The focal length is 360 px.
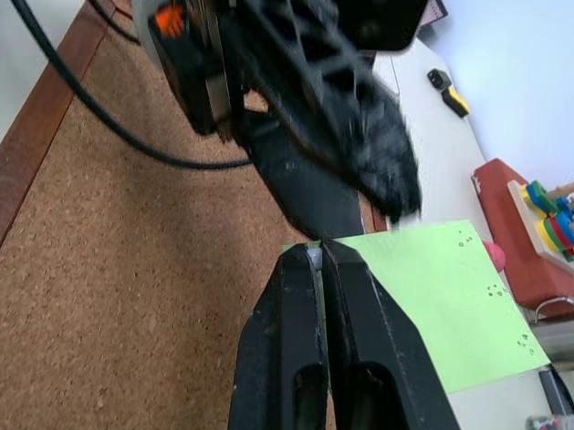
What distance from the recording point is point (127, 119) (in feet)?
0.703

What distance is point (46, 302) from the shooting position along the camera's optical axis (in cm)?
14.6

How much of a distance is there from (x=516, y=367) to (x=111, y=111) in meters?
0.227

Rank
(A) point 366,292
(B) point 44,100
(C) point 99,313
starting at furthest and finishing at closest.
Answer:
(B) point 44,100 > (C) point 99,313 > (A) point 366,292

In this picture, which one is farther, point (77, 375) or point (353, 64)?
point (77, 375)

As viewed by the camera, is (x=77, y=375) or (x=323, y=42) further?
(x=77, y=375)

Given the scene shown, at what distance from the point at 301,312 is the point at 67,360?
12.4cm

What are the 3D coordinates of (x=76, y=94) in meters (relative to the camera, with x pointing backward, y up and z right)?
(-0.199, 0.068, -0.119)

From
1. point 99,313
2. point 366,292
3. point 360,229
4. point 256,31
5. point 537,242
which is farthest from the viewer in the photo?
point 537,242

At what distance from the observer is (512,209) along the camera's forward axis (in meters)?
0.541

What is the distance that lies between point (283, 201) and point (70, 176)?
0.119 metres

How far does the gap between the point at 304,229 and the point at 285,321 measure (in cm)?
6.1

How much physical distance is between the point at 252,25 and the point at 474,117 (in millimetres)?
820

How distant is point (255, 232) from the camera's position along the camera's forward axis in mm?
239

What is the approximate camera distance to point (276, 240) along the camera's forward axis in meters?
0.248

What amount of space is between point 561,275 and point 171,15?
0.576 m

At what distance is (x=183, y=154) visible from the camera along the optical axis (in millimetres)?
230

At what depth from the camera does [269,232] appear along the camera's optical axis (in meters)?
0.247

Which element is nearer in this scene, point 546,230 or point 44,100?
point 44,100

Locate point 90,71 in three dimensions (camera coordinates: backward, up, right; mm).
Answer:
(-214, 87, -119)

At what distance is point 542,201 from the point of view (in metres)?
0.518

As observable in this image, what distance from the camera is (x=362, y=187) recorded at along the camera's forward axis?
88mm

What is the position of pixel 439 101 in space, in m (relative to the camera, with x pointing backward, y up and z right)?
(-0.700, 0.220, 0.296)
